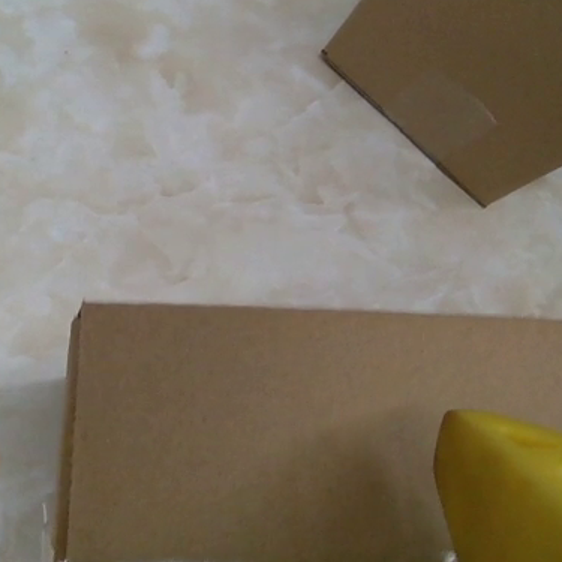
Where is the box at pixel <528, 29> left-right relative to the gripper fingers, and how far in centimeters? No need to be exact. Reply in plain English. -> The left/right displacement of the box at pixel <528, 29> relative to the tool tip is 14 centimeters right.
What is the remaining forward travel for the fingers to reach the box at pixel <528, 29> in centimeters? No need to be exact. Reply in plain English. -> Counting only the direction the gripper points, the box at pixel <528, 29> is ahead of the jaw tips by 20 centimeters.
